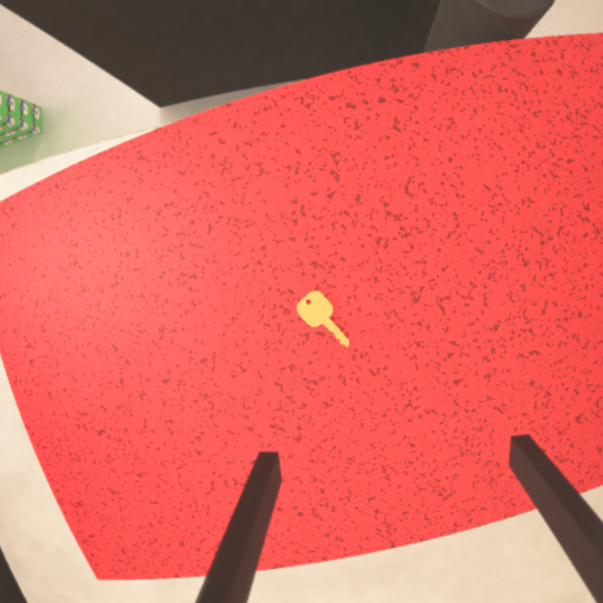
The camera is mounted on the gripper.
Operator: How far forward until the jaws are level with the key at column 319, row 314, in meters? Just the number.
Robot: 0.221
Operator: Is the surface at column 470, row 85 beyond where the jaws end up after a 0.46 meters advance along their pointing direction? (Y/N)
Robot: N
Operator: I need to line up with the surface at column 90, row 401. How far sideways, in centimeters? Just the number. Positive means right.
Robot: -24.9
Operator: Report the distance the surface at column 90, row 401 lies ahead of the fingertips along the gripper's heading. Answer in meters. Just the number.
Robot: 0.224
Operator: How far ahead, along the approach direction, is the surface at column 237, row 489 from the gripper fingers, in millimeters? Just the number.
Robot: 222
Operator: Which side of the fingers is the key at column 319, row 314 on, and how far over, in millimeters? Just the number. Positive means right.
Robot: -39
